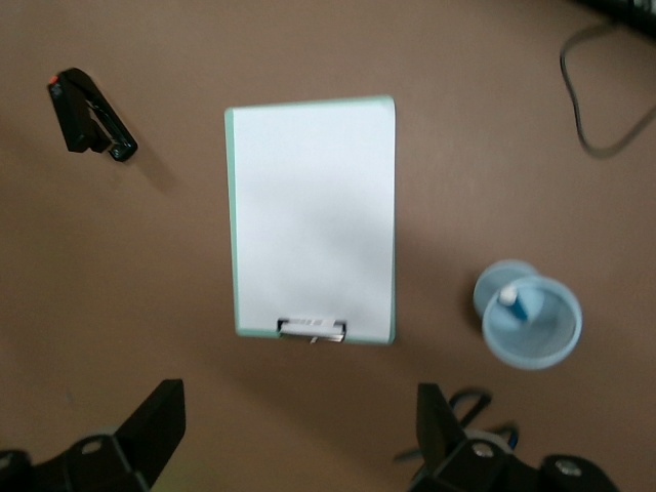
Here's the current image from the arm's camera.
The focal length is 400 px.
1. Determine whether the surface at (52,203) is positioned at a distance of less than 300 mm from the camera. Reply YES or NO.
NO
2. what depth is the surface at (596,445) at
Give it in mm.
480 mm
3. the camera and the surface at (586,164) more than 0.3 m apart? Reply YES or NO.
YES
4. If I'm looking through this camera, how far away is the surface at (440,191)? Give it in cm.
48.0 cm
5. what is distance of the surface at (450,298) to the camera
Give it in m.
0.494 m
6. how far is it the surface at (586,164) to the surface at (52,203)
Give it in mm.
730 mm
